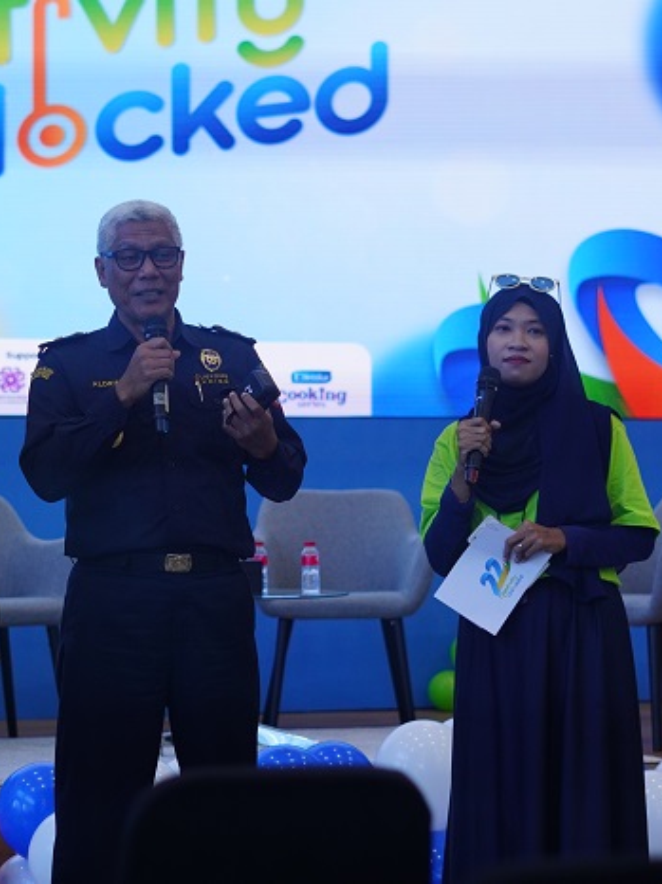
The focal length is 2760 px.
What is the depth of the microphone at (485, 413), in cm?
568.0
